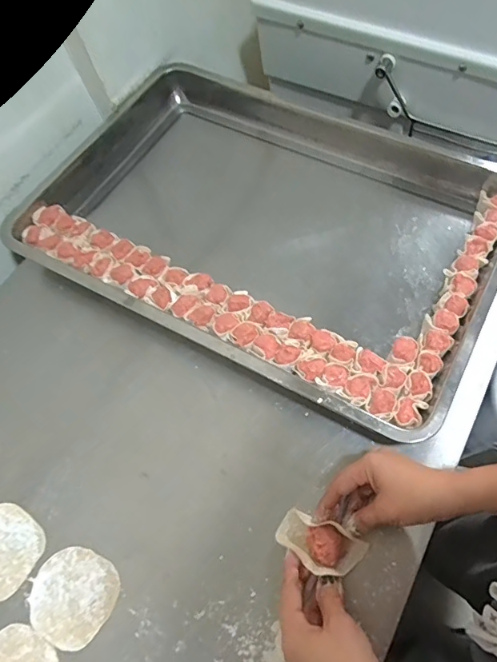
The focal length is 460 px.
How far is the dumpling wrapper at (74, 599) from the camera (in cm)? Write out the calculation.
Endpoints: (101, 555), (41, 637)
True size ≈ 9.7 cm
Size in the image = √((101 - 41)² + (637 - 555)²) = 102 px
Depth = focal length · true size / size in the image = 460 · 9.7 / 102 = 43.7 cm
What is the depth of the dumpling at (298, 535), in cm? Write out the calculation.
Endpoints: (282, 519), (355, 566)
True size ≈ 8.4 cm
Size in the image = √((355 - 282)² + (566 - 519)²) = 87 px
Depth = focal length · true size / size in the image = 460 · 8.4 / 87 = 44.4 cm
